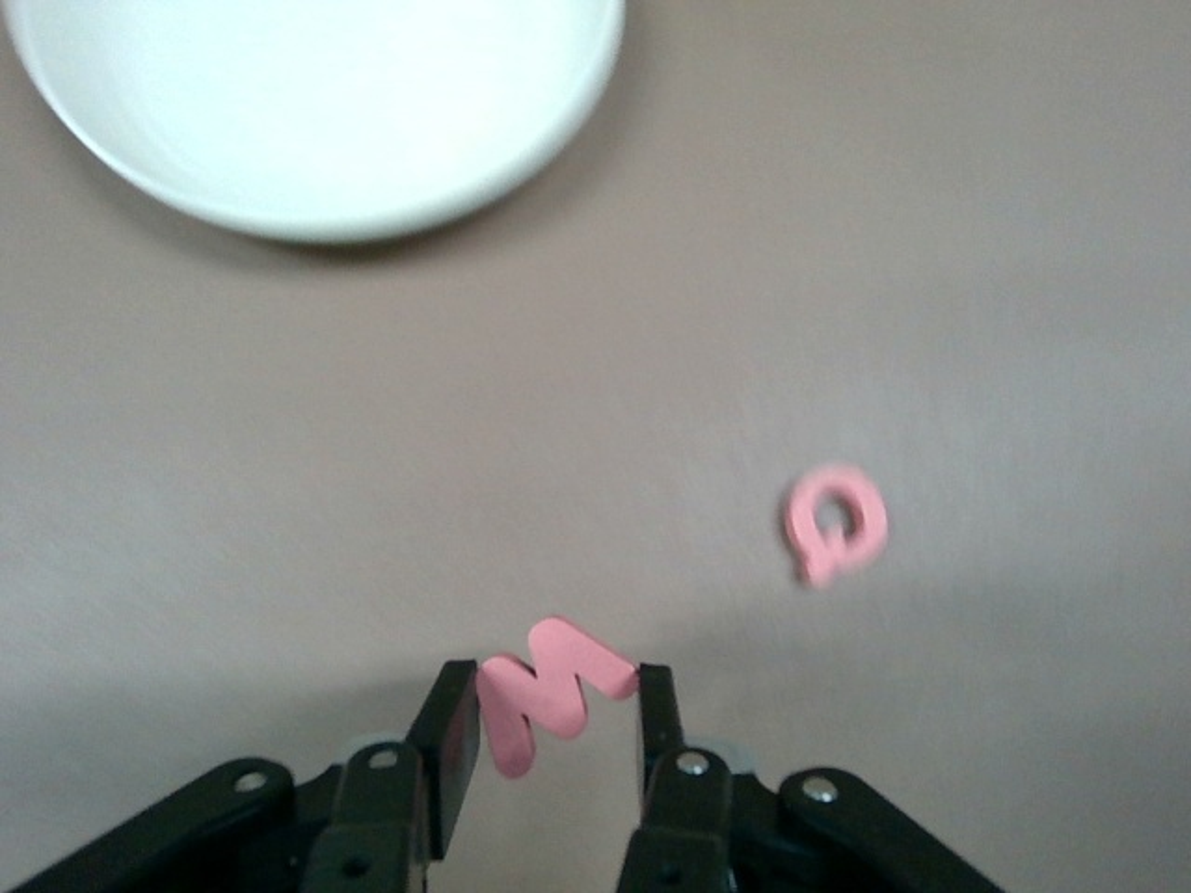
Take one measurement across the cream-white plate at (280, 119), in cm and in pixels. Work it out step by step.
Physical size ≈ 15.8 cm
Edges: (62, 120), (583, 120)
Apparent size = 583 − 62 = 521 px
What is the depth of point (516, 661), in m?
0.194
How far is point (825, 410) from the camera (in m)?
0.247
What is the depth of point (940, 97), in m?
0.276
